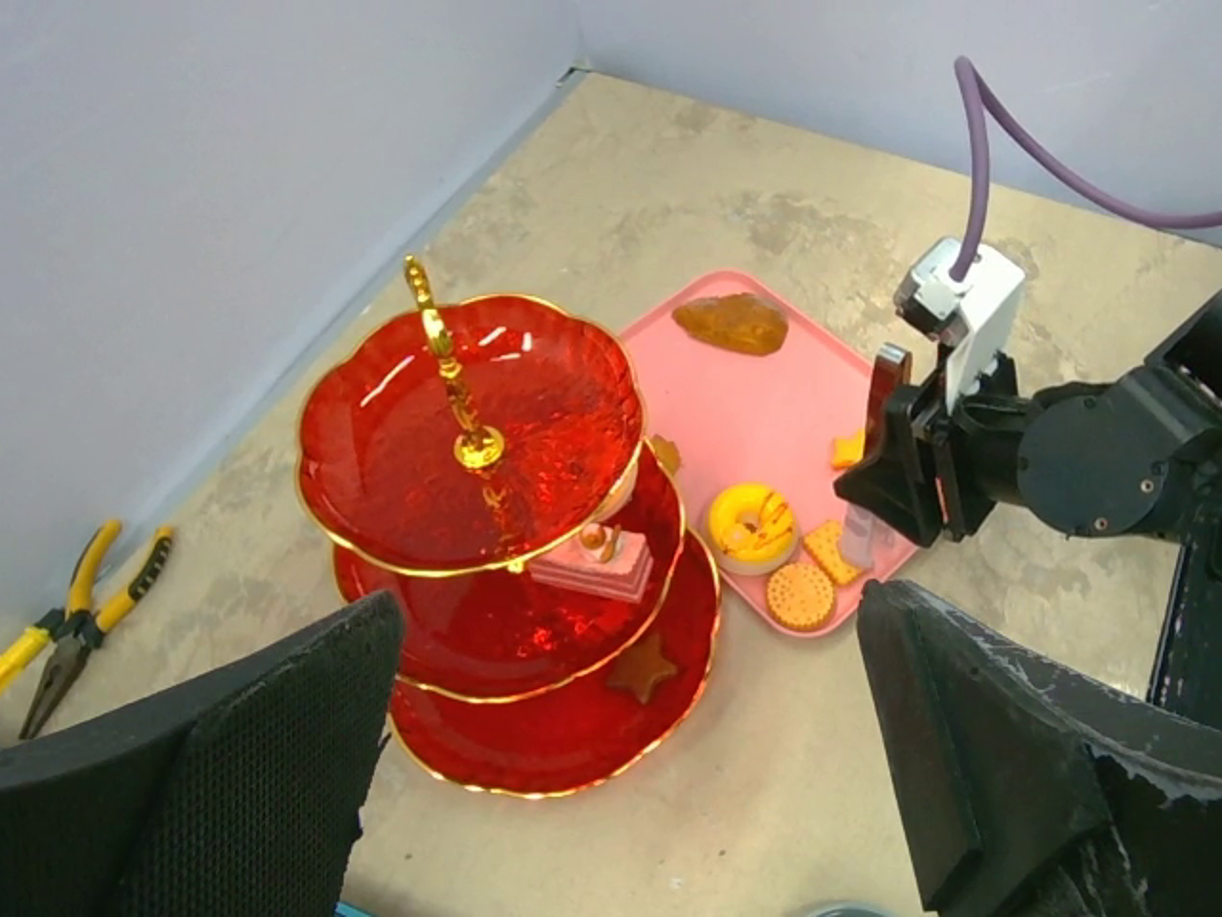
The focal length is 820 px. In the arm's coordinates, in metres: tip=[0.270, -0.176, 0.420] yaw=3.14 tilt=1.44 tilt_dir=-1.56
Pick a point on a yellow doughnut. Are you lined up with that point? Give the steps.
Yellow doughnut: pixel (749, 516)
Where the gripper would land if it went straight down: (707, 899)
Gap right in the picture ≈ 0.035 m
Gap up in the picture ≈ 0.243 m
Picture right, in the arm's axes = (cos(yaw), sin(yaw)) = (cos(3.14), sin(3.14)) = (-1.000, 0.002)
Picture up, in the arm's axes = (-sin(yaw), cos(yaw)) = (-0.002, -1.000)
Move = gap right * picture right + gap up * picture up = 0.035 * (-1.000, 0.002) + 0.243 * (-0.002, -1.000) = (-0.035, -0.243) m
Target = tip + move = (0.270, -0.176) + (-0.035, -0.243) = (0.235, -0.419) m
Distance to move = sqrt((-0.035)^2 + (-0.243)^2) = 0.246 m
Lined up (within 0.02 m)? 0.246 >= 0.02, so no
